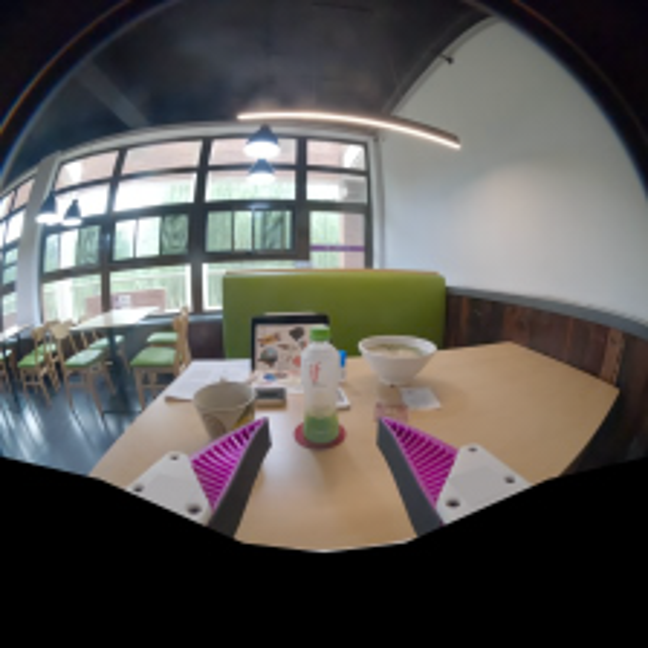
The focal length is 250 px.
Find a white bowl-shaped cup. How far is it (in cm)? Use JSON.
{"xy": [391, 360], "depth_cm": 53.8}
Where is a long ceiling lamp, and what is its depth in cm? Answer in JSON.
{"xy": [397, 125], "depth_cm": 95.5}
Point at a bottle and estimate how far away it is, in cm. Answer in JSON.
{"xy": [319, 360], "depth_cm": 36.0}
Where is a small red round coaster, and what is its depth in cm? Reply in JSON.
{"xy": [299, 438], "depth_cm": 39.8}
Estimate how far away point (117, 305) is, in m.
2.524
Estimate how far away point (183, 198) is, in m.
2.605
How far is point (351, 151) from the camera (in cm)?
312.4
